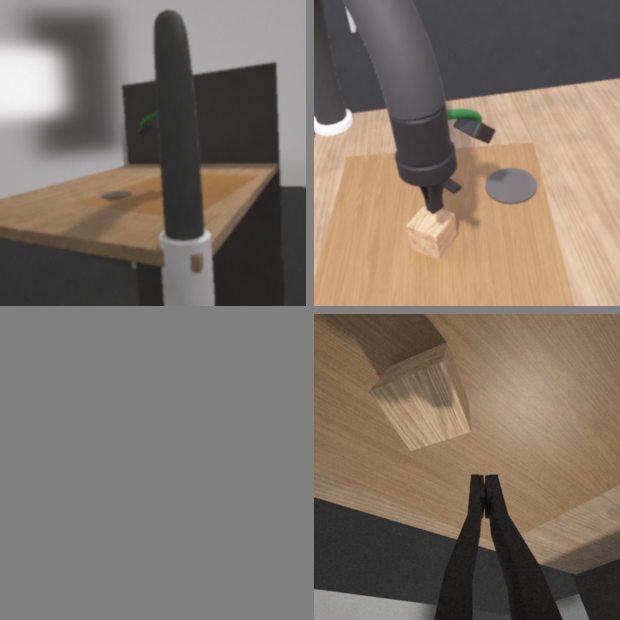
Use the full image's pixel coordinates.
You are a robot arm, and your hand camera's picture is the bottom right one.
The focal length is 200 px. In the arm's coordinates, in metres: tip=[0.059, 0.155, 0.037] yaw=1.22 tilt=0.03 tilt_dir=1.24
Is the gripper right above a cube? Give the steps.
Cube: at (424, 398)
Spot straight below the gripper: (472, 398)
Error right in the picture ≈ -0.037 m
Error up in the picture ≈ 0.026 m
Picture right, in the arm's axes = (cos(yaw), sin(yaw)) = (cos(1.22), sin(1.22)) = (0.344, 0.939)
Picture up, in the arm's axes = (-sin(yaw), cos(yaw)) = (-0.939, 0.344)
Move = error right · picture right + error up · picture up = -0.037 · (0.344, 0.939) + 0.026 · (-0.939, 0.344) = (-0.037, -0.026) m
Target = tip + move = (0.059, 0.155) + (-0.037, -0.026) = (0.022, 0.129) m
Distance to move = √((-0.037)² + (-0.026)²) = 0.045 m
Lined up (within 0.02 m)? 0.045 ≥ 0.02, so no
